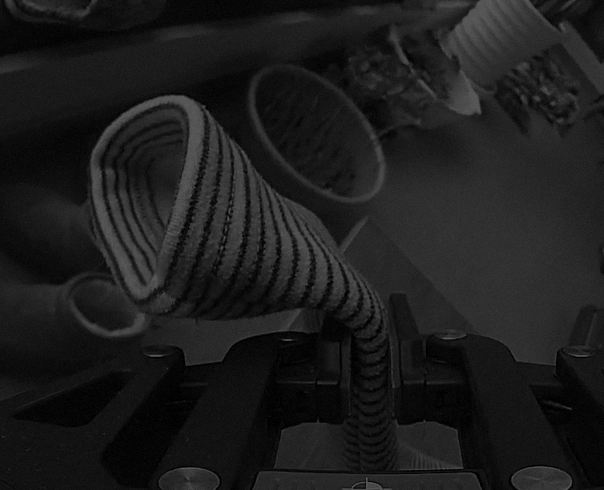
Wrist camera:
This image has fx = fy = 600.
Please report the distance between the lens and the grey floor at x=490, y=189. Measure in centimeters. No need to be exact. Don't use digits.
one hundred eighty-three centimetres
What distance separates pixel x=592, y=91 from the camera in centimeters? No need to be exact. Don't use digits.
three hundred thirty-four centimetres
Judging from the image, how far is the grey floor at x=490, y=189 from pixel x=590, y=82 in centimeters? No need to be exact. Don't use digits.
two hundred sixteen centimetres
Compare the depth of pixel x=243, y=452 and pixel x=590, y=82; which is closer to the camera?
pixel x=243, y=452
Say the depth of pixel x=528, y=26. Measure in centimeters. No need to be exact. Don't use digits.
one hundred seventy-three centimetres
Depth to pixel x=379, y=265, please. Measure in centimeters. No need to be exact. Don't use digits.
forty-three centimetres
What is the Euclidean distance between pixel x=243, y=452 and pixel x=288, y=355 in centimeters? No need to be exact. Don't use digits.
three centimetres
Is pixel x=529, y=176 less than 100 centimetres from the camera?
no
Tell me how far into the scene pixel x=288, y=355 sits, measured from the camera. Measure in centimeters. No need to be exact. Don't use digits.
ten centimetres
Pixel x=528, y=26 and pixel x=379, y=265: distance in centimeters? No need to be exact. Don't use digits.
one hundred sixty-three centimetres
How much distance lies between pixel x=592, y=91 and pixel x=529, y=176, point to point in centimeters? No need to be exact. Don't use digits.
one hundred seventy-five centimetres
